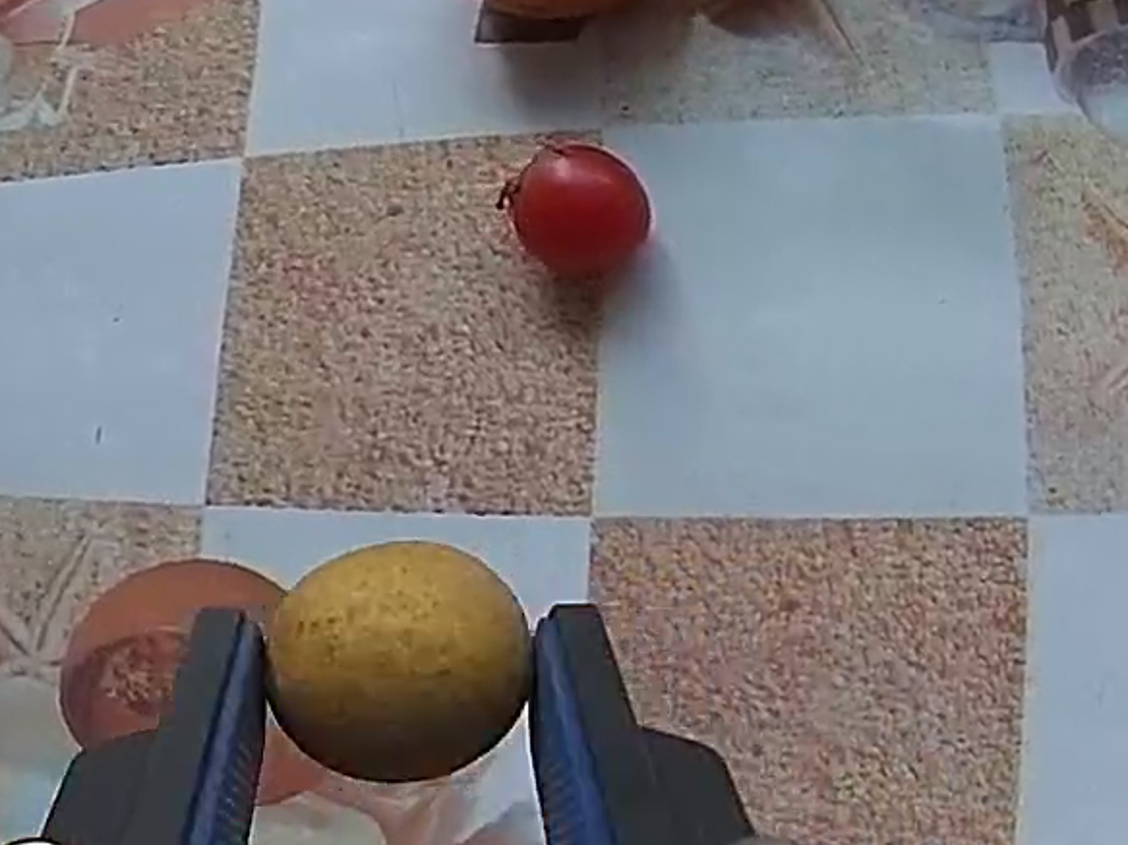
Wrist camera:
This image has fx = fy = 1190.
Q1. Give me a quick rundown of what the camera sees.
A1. A gripper with dark jaws and blue inner pads has a yellow, speckled round fruit between its fingers. Beyond it, a small shiny red round item that looks like a tomato sits on a surface with a checkered pattern of pale and grainy tan squares. Part of another orange-brown object is cut off at the top edge.

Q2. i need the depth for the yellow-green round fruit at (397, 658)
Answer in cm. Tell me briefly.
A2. The yellow-green round fruit at (397, 658) sits about 11.0 centimeters away.

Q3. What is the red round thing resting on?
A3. It's resting on the checkered surface, where a grainy tan square meets a pale one.

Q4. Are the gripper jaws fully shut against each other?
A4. No, they're apart, with a yellow round fruit between them.

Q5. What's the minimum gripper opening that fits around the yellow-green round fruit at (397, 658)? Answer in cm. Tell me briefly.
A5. roughly 2.5 centimeters

